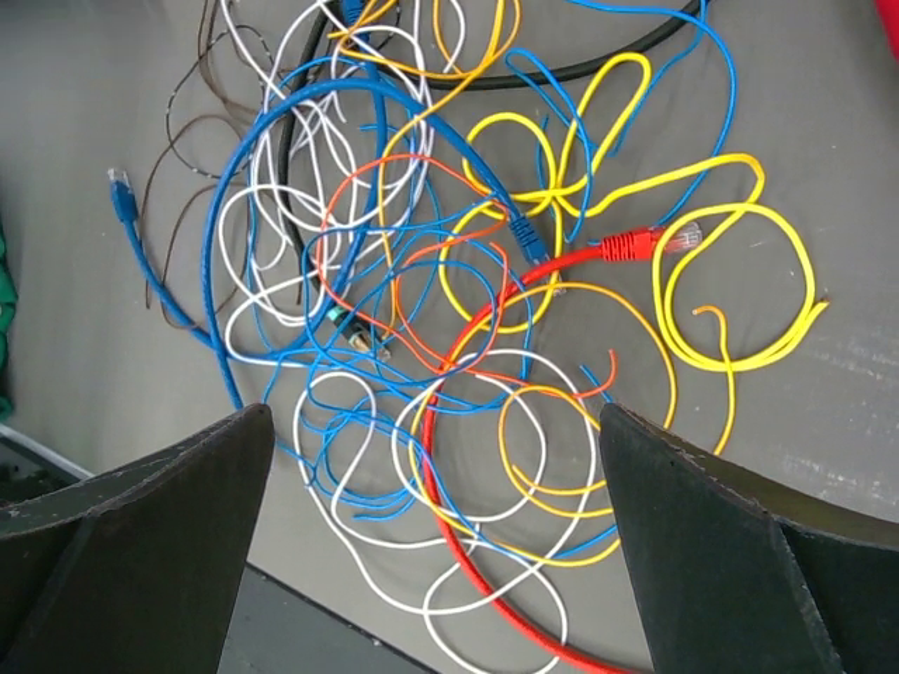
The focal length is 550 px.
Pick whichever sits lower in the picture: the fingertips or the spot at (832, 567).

the spot at (832, 567)

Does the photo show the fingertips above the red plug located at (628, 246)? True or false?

false

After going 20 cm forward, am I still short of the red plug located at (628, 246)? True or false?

false

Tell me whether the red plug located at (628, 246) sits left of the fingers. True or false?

false

